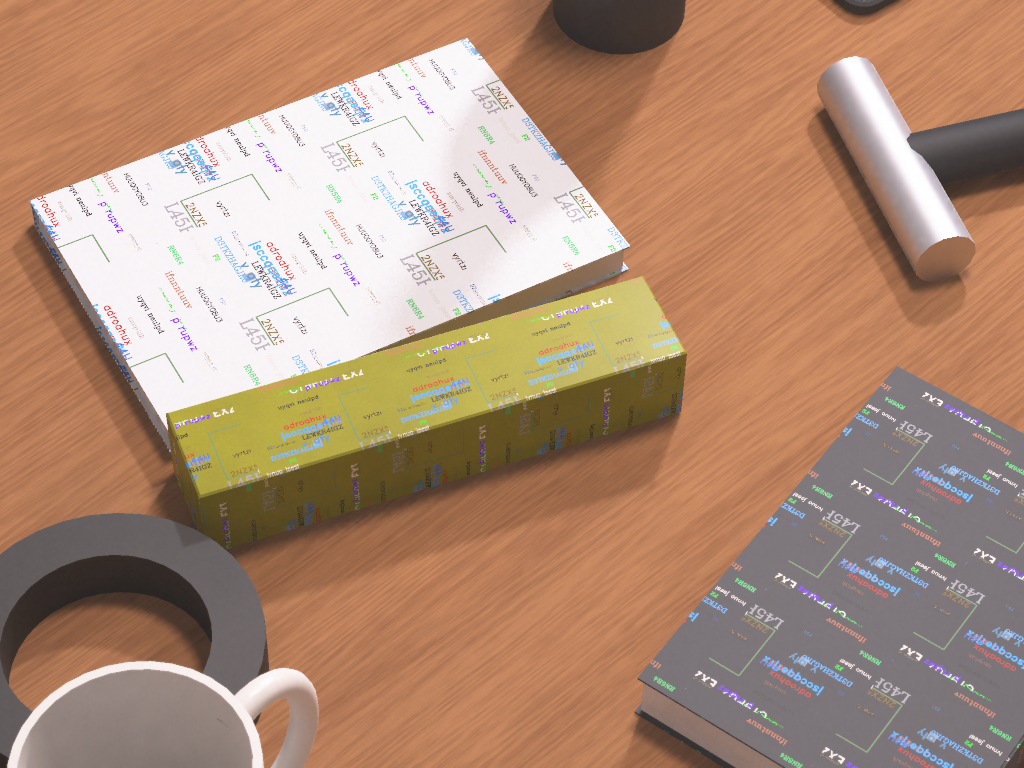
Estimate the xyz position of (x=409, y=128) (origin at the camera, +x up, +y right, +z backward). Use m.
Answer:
(0.109, -0.044, -1.135)

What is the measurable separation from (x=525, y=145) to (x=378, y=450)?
0.619ft

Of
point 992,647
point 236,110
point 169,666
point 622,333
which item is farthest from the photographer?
point 236,110

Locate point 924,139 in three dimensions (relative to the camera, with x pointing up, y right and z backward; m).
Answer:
(0.103, 0.174, -1.120)

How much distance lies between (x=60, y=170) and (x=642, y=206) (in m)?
0.249

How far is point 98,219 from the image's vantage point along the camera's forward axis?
1099 mm

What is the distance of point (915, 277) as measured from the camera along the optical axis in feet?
3.625

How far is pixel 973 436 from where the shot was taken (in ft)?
3.353

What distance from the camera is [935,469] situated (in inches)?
39.82

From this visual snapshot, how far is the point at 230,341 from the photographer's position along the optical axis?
3.471 ft

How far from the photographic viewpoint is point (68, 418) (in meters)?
1.052

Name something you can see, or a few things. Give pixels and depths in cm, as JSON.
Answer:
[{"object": "hammer", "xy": [917, 163], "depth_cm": 111.0}, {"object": "box", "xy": [426, 413], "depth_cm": 100.7}]

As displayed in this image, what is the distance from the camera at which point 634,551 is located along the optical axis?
101.4 centimetres

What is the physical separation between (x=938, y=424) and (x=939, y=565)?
0.067m

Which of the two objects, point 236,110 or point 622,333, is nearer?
point 622,333

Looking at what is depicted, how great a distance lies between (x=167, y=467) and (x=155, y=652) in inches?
3.39

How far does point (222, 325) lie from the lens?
1063 mm

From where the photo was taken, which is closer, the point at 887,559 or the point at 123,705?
the point at 123,705
